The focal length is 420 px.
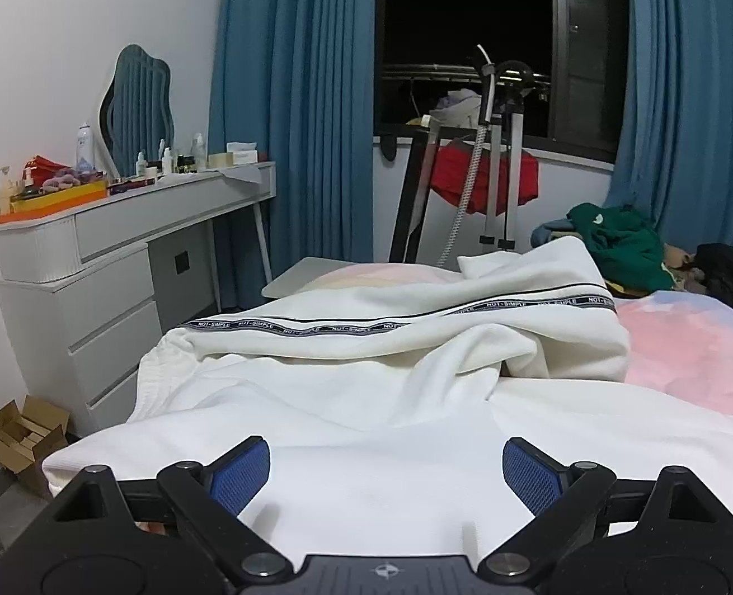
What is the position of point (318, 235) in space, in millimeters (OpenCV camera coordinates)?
(-233, -302, 2023)

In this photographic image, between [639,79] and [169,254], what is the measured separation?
2241 mm

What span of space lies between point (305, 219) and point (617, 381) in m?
1.79

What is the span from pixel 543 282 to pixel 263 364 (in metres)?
0.30

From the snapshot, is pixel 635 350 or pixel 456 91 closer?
pixel 635 350

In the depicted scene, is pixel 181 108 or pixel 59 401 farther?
pixel 181 108

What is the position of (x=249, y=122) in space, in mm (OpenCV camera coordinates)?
(-586, -884, 1934)

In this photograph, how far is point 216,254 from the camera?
6.996 ft

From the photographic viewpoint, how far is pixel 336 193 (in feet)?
6.38

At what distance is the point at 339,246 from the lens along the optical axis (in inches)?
79.51

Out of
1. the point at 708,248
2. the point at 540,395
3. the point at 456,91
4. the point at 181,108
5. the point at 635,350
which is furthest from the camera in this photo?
the point at 456,91

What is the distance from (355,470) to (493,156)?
1326 millimetres

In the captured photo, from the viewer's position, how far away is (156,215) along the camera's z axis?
1188 mm

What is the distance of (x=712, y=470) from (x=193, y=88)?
7.327ft

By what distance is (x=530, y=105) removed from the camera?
1.84m

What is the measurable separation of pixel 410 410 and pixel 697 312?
0.59m

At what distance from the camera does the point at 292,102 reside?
1.84 meters

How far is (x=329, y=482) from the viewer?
0.23 m

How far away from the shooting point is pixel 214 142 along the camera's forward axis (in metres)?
2.00

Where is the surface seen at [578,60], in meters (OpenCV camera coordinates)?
(0.995, -1.183, 1.621)

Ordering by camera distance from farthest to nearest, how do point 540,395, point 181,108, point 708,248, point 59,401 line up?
point 181,108 → point 708,248 → point 59,401 → point 540,395

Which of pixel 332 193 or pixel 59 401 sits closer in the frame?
pixel 59 401

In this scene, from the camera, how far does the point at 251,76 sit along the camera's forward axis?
1.85 m
